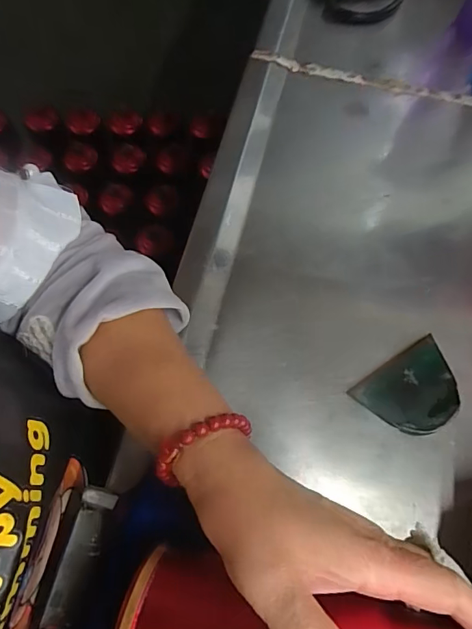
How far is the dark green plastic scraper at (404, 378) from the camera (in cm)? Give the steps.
Edge pixels: (346, 393), (433, 336)
Actual size ≈ 8.0 cm
Apparent size = √((433 − 346)² + (393 − 336)²) = 104 px
Focal length ≈ 460 px
Distance = focal length × actual size ÷ apparent size = 460 × 8.0 ÷ 104 = 35.4 cm
